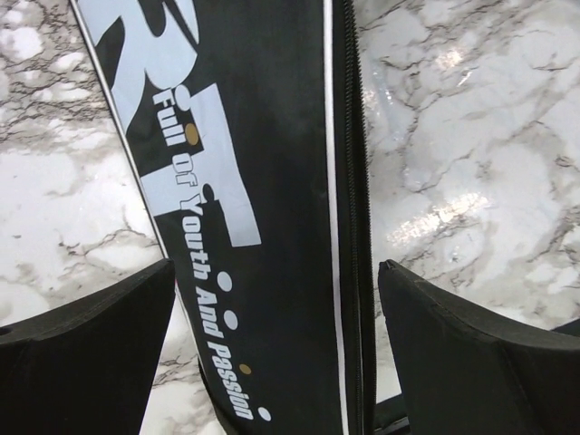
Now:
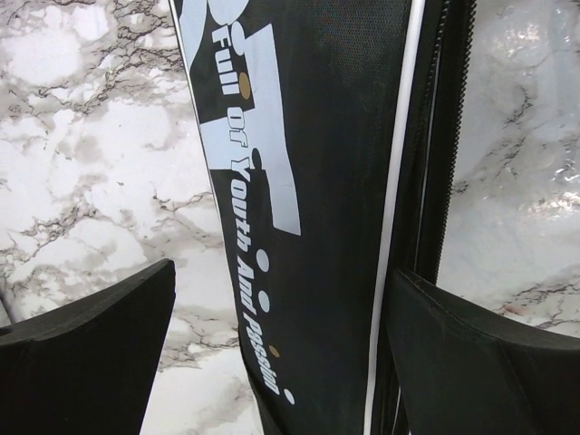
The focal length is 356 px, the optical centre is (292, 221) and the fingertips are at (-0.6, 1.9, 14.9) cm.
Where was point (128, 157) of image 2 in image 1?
[26, 207]
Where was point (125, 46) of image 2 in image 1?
[19, 100]
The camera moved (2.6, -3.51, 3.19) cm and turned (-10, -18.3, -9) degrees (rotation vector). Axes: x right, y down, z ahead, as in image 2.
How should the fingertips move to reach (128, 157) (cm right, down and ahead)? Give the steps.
In image 1: (26, 207)
Lens distortion: small
With the camera's turn undone = (26, 207) rotated by (10, 18.3, 9) degrees = (177, 122)
Disparity in x = 177 − 128 = 49 px
Pixels from centre = 177 − 292 = -115 px
Depth = (focal length × move right − pixels from centre × move ahead) / disparity = (356 × 2.6 − (-115) × 3.19) / 49 = (925.6 − (-366.85)) / 49 = 1292.45 / 49 = 26.4 cm
Right of the camera = (x − centre x) × depth / focal length = (128 − 292) × 26.4 / 356 = -12.2 cm
Down from the camera = (y − centre y) × depth / focal length = (157 − 221) × 26.4 / 356 = -4.7 cm
Offset = (right, down, depth) − fingertips = (-12.2, -4.7, 26.4) − (-0.6, 1.9, 14.9) = (-11.6, -6.6, 11.5) cm
Between the fingers? no
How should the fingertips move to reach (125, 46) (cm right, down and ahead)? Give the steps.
In image 1: (19, 100)
Lens distortion: small
With the camera's turn undone = (19, 100) rotated by (10, 18.3, 9) degrees = (178, 22)
Disparity in x = 178 − 125 = 53 px
Pixels from centre = 178 − 292 = -114 px
Depth = (focal length × move right − pixels from centre × move ahead) / disparity = (356 × 2.6 − (-114) × 3.19) / 53 = (925.6 − (-363.66)) / 53 = 1289.26 / 53 = 24.3 cm
Right of the camera ≈ -11.5 cm
Down from the camera ≈ -12.1 cm
Offset = (right, down, depth) − fingertips = (-11.5, -12.1, 24.3) − (-0.6, 1.9, 14.9) = (-10.9, -14.0, 9.4) cm
Between the fingers? no
